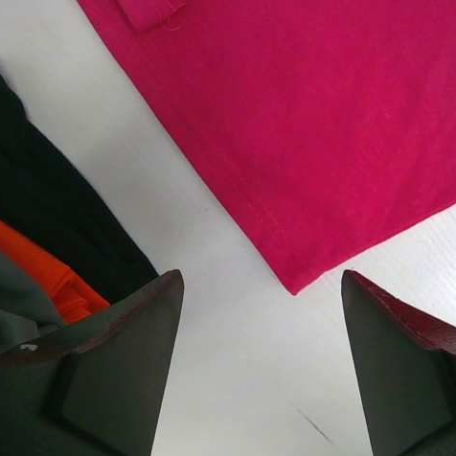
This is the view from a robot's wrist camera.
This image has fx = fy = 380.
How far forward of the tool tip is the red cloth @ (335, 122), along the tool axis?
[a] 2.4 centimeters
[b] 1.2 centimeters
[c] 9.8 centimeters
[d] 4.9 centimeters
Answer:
c
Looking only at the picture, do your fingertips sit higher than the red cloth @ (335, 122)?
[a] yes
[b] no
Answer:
b
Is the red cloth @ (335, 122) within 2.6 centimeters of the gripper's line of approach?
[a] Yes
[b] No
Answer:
b
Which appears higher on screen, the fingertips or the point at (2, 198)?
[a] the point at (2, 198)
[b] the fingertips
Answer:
a
